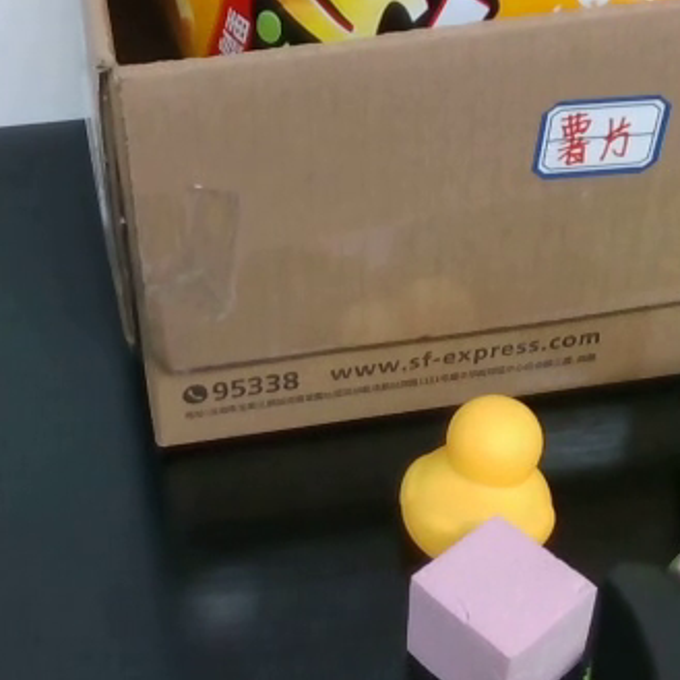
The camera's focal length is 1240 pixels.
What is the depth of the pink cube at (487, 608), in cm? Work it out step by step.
Physical size ~ 5.0 cm
Edges: (432, 560), (565, 675)
Size in the image = sqrt((565 - 432)**2 + (675 - 560)**2) = 176 px
Distance from the camera = focal length * physical size / size in the image = 1240 * 5.0 / 176 = 35.2 cm
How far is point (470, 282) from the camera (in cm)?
40.5
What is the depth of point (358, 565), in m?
0.402
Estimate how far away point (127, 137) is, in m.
0.350
